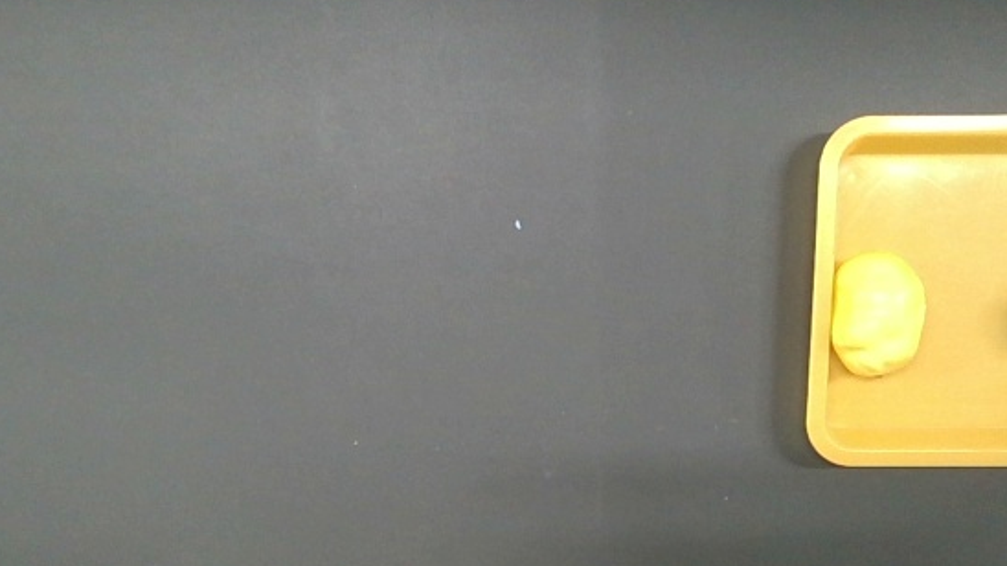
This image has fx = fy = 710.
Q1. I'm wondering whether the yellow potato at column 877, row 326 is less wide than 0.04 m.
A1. No.

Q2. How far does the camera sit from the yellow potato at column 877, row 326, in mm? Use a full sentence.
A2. The z-distance from the camera to the yellow potato at column 877, row 326 is 522 mm.

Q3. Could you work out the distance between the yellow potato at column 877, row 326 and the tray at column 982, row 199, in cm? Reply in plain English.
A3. Straight-line distance, the yellow potato at column 877, row 326 to the tray at column 982, row 199: 13.8 cm.

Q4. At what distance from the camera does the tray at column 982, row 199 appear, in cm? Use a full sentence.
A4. In this image, the depth of the tray at column 982, row 199 is roughly 54.4 cm.

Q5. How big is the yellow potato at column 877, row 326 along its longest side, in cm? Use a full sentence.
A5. The longest measurement of the yellow potato at column 877, row 326 is around 9.3 cm.

